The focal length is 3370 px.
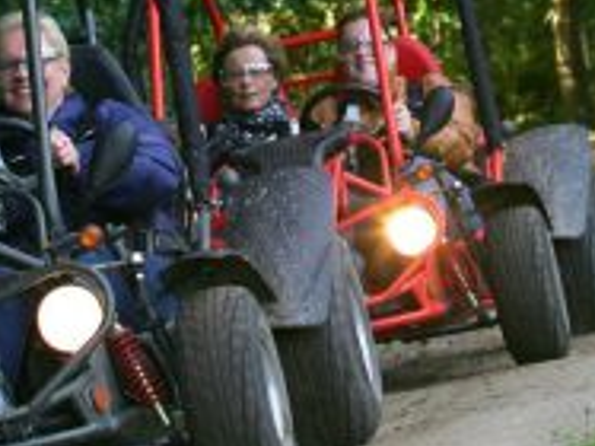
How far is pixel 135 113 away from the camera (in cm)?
1118

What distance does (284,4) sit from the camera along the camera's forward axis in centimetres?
2215

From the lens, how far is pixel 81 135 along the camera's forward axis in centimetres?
1124

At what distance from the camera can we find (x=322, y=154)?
12.5m

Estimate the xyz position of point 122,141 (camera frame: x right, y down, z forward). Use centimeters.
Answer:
(-52, -24, 1011)

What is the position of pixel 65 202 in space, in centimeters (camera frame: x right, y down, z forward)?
(-75, -7, 1093)

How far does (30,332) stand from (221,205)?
1.94m

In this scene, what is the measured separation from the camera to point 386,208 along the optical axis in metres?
12.9

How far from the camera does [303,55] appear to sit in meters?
43.7

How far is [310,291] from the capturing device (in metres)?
10.8

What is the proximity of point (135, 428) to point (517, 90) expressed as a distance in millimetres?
31349

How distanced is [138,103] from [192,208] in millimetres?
404

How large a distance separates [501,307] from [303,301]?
257 cm

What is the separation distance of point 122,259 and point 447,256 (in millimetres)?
3082

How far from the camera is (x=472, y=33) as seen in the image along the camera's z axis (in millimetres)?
14092

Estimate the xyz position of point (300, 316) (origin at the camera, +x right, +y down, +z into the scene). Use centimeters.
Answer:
(1, 30, 1070)

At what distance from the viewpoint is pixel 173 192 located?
11056 mm

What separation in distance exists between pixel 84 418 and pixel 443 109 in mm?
3766
